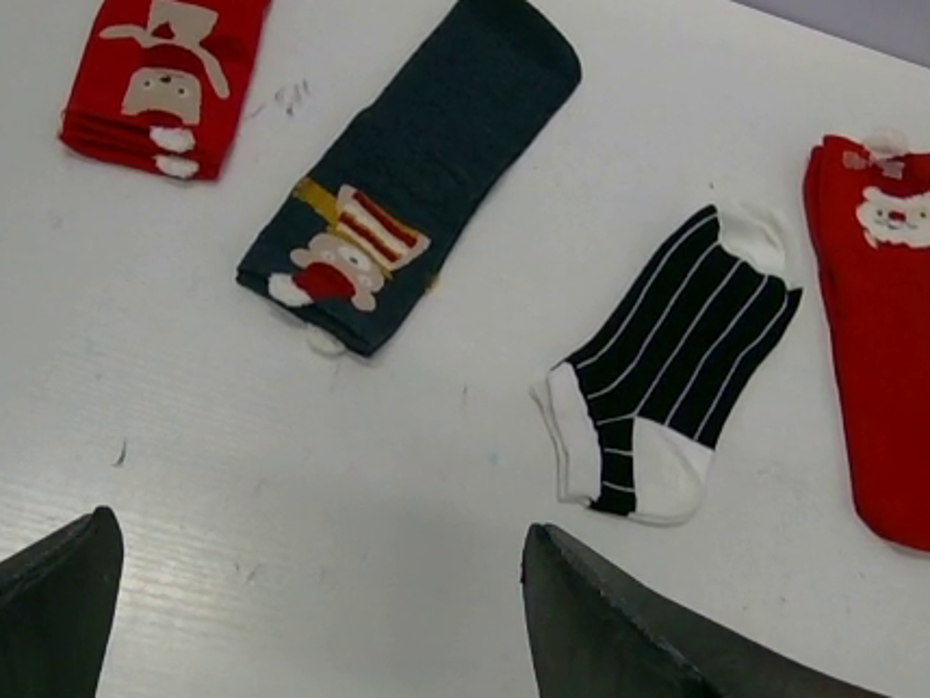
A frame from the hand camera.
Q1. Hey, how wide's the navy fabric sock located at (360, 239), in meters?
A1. 0.078

